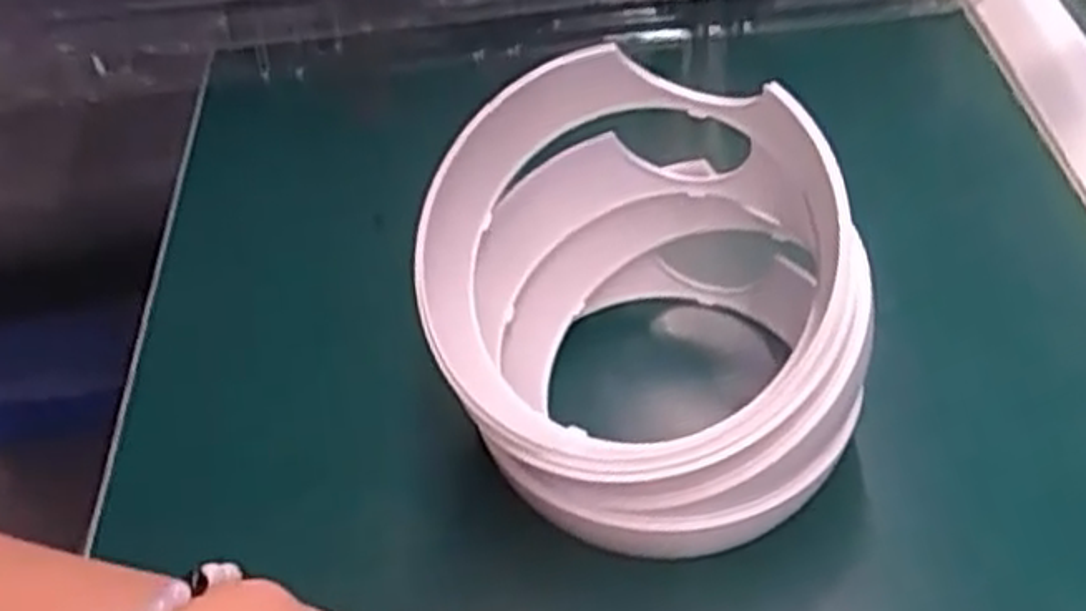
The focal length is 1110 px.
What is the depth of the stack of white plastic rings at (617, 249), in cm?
31.8
